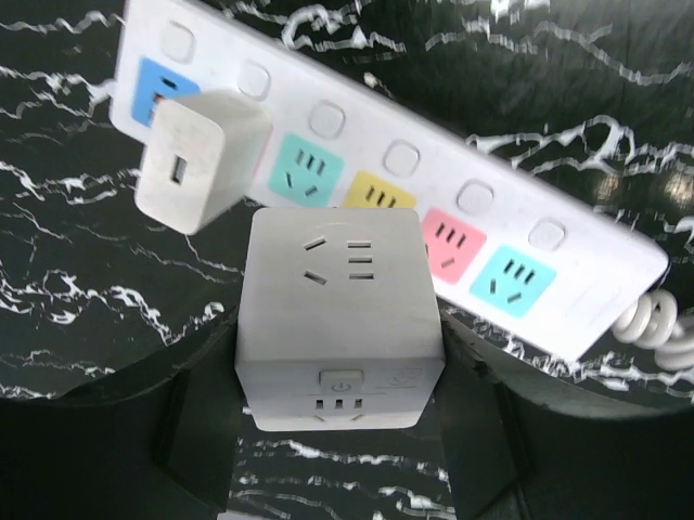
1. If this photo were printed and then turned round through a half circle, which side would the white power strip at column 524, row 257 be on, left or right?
left
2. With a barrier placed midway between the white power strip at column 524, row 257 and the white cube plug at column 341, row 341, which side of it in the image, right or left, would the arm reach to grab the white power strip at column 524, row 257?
right
